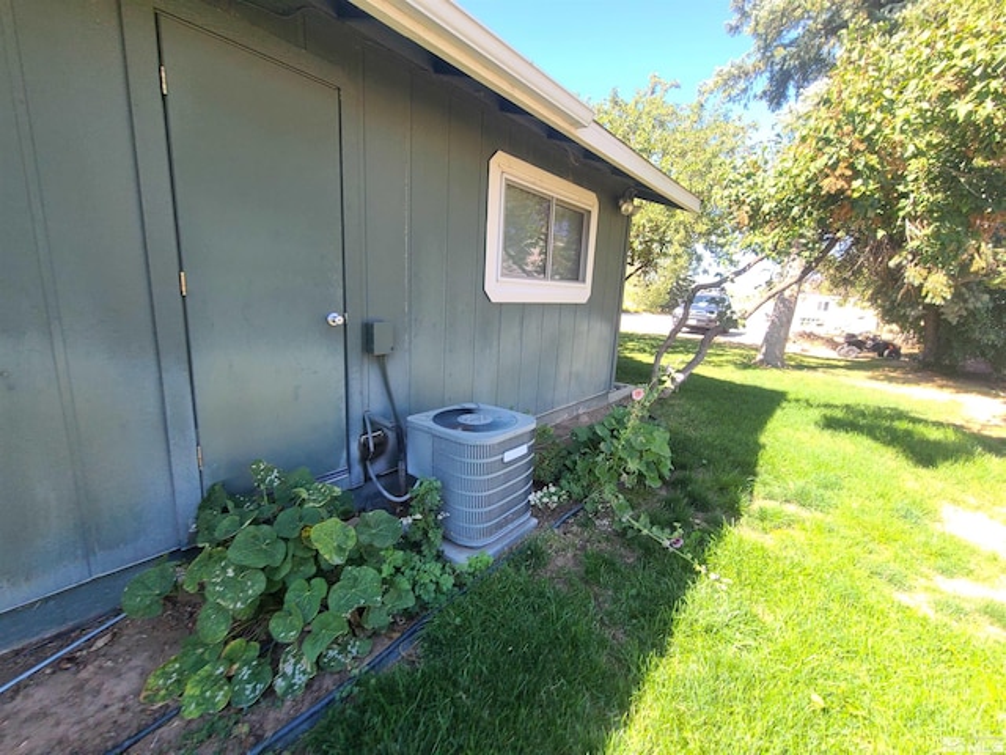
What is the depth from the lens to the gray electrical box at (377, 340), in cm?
231.4
